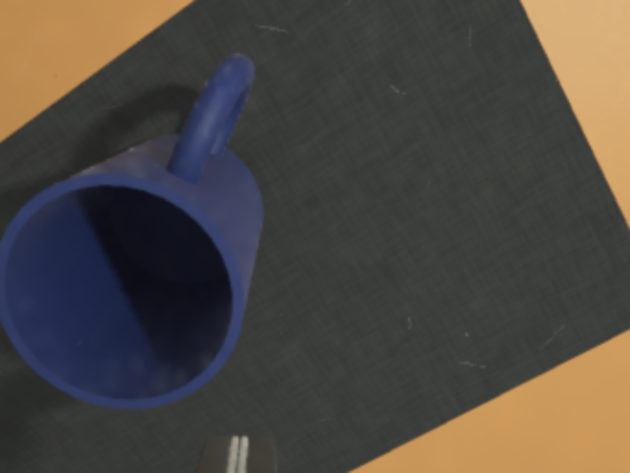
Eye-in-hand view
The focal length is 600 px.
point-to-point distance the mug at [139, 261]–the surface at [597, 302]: 20.5 cm
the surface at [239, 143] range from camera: 25.2 cm
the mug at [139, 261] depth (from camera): 25.9 cm
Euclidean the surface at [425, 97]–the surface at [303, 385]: 14.1 cm
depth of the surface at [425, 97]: 25.0 cm
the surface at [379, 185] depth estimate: 25.9 cm
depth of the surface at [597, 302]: 27.6 cm
